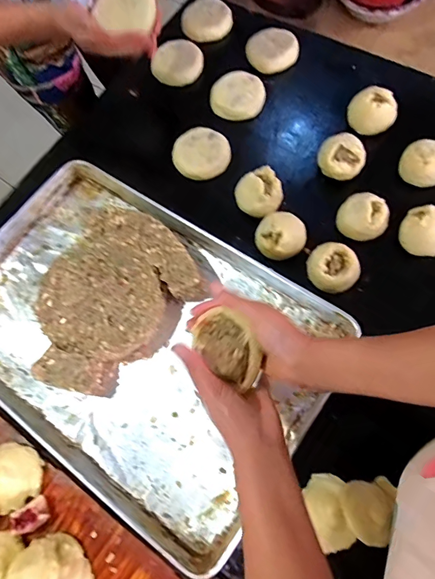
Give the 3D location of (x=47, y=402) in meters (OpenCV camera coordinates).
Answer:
(-0.269, 0.180, 0.647)

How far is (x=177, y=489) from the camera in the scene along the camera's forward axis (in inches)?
22.84

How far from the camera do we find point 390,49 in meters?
0.832

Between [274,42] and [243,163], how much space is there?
24.9cm

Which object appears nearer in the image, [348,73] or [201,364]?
[201,364]

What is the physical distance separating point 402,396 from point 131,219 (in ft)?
1.609

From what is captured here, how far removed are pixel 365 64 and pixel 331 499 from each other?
0.786m

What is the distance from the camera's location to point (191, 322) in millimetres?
485

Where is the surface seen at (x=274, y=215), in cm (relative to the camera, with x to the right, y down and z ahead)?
(9.2, -11.8, 65.7)

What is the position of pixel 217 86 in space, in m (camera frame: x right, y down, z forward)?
(0.000, -0.396, 0.794)

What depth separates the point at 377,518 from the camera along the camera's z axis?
529 millimetres

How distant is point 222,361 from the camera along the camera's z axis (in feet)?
1.406

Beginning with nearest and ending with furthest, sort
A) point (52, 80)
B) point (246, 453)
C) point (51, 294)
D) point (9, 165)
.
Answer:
1. point (246, 453)
2. point (51, 294)
3. point (52, 80)
4. point (9, 165)

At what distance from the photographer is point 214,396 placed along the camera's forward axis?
0.398m

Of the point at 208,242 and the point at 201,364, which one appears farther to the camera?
the point at 208,242

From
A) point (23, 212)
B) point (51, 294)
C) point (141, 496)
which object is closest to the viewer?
point (141, 496)

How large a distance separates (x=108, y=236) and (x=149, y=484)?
390 millimetres

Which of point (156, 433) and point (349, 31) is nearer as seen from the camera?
point (156, 433)

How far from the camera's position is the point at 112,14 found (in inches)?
26.00

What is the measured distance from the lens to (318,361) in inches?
15.67

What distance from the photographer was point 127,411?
634 mm

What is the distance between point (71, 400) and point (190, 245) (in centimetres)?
32.0

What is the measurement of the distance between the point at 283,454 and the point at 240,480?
0.163 feet
